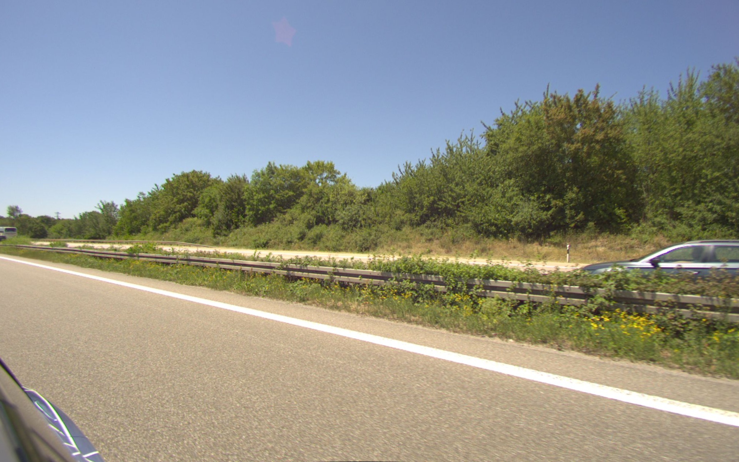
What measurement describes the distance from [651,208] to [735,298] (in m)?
24.1

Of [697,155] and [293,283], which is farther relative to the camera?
[697,155]

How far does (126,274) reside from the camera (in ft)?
49.7

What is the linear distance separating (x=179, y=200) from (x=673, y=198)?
68.8 meters

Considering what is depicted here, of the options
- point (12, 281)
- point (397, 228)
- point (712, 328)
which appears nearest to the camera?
point (712, 328)

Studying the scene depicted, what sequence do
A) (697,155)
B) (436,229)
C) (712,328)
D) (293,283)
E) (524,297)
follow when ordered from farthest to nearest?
(436,229) → (697,155) → (293,283) → (524,297) → (712,328)

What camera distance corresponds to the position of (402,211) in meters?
40.9

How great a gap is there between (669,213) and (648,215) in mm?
1540

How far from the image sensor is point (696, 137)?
22818 millimetres

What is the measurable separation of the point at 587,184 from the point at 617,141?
3207 millimetres

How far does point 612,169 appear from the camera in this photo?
2484 centimetres

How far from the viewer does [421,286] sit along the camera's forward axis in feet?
25.0

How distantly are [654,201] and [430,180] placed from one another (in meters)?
16.6

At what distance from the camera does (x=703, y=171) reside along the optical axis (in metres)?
23.1

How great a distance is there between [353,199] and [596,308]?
37297 millimetres

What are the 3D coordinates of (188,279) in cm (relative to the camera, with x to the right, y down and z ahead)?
(-562, 156, 1231)

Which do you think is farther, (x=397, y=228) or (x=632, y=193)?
(x=397, y=228)

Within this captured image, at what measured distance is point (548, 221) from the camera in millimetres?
27515

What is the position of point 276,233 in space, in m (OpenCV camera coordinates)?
(-10.64, 0.49, 46.85)

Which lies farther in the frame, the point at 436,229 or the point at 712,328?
the point at 436,229

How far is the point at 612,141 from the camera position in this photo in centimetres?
2645

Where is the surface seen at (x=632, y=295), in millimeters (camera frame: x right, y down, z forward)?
(3769, 897, 5390)

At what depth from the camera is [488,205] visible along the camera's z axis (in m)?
31.1
